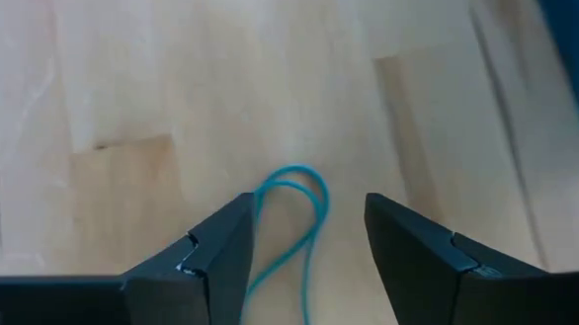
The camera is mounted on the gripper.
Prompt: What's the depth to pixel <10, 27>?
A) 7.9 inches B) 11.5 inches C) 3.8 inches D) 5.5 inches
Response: D) 5.5 inches

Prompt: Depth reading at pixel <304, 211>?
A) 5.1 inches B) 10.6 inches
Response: A) 5.1 inches

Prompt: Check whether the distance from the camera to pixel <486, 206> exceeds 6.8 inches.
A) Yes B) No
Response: B) No

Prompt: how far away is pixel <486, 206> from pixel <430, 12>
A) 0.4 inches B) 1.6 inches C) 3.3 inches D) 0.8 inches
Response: C) 3.3 inches

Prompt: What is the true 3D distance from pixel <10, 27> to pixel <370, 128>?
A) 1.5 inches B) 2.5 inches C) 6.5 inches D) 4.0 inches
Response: C) 6.5 inches

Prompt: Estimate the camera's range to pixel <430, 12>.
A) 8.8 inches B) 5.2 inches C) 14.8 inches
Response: B) 5.2 inches

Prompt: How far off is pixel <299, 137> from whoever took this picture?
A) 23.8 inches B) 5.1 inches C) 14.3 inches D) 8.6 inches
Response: B) 5.1 inches

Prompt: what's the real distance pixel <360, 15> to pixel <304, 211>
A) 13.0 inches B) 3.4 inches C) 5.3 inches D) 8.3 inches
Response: B) 3.4 inches

